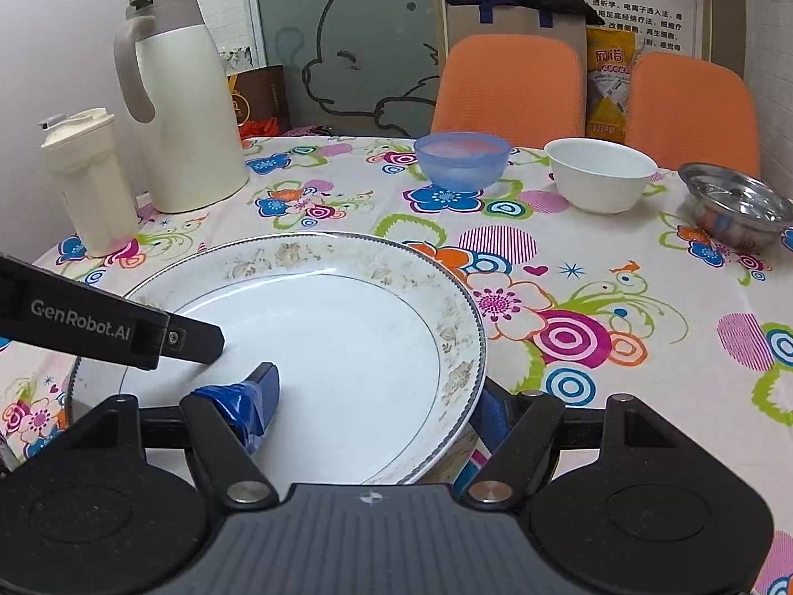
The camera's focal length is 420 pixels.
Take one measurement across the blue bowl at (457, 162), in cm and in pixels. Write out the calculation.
Real size ≈ 8.5 cm
Edges: (418, 161), (507, 161)
Size in the image = 507 - 418 = 89 px
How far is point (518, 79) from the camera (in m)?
0.816
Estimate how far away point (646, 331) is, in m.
0.213
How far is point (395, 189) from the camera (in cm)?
42.1
